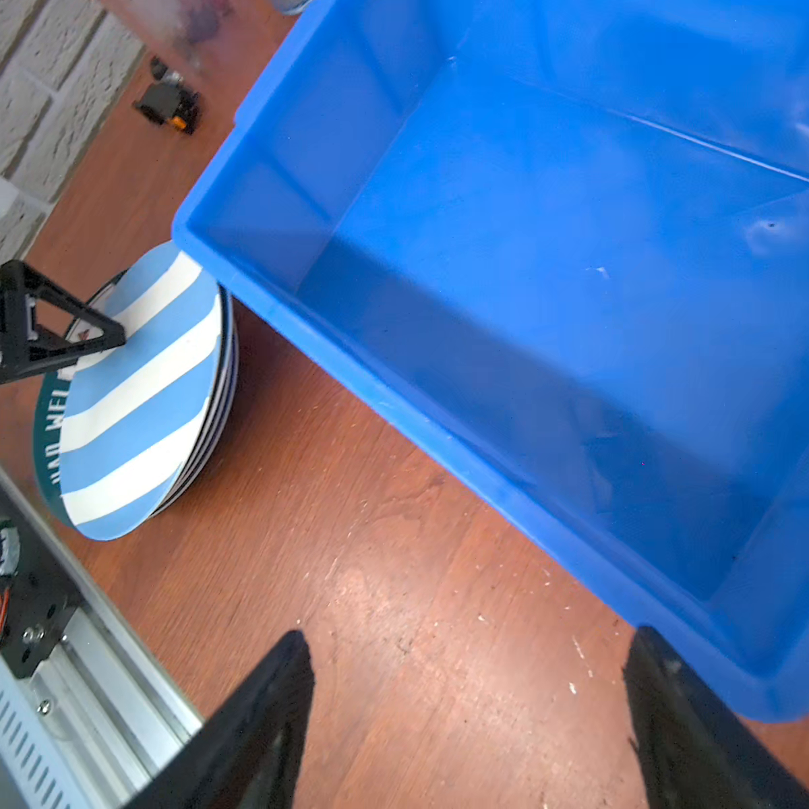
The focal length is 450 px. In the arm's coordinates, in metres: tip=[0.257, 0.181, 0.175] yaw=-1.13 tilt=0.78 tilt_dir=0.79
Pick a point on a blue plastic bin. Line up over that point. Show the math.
Blue plastic bin: pixel (693, 259)
Going straight down, the gripper lands at: (561, 571)
Gap right in the picture ≈ 0.085 m
Gap up in the picture ≈ 0.159 m
Picture right, in the arm's axes = (cos(yaw), sin(yaw)) = (cos(-1.13), sin(-1.13)) = (0.427, -0.904)
Picture up, in the arm's axes = (-sin(yaw), cos(yaw)) = (0.904, 0.427)
Move = gap right * picture right + gap up * picture up = 0.085 * (0.427, -0.904) + 0.159 * (0.904, 0.427) = (0.180, -0.009) m
New position = tip + move = (0.257, 0.181) + (0.180, -0.009) = (0.437, 0.172) m
Length of the move = sqrt(0.180^2 + (-0.009)^2) = 0.180 m
Lined up already (within 0.02 m)? 0.180 >= 0.02, so no
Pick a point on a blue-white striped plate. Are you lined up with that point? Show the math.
Blue-white striped plate: pixel (140, 394)
Going straight down, the gripper lands at: (561, 571)
Gap right in the picture ≈ -0.293 m
Gap up in the picture ≈ 0.111 m
Picture right, in the arm's axes = (cos(yaw), sin(yaw)) = (cos(-1.13), sin(-1.13)) = (0.427, -0.904)
Picture up, in the arm's axes = (-sin(yaw), cos(yaw)) = (0.904, 0.427)
Move = gap right * picture right + gap up * picture up = -0.293 * (0.427, -0.904) + 0.111 * (0.904, 0.427) = (-0.025, 0.312) m
New position = tip + move = (0.257, 0.181) + (-0.025, 0.312) = (0.232, 0.493) m
Length of the move = sqrt((-0.025)^2 + 0.312^2) = 0.313 m
Lined up (within 0.02 m)? 0.313 >= 0.02, so no
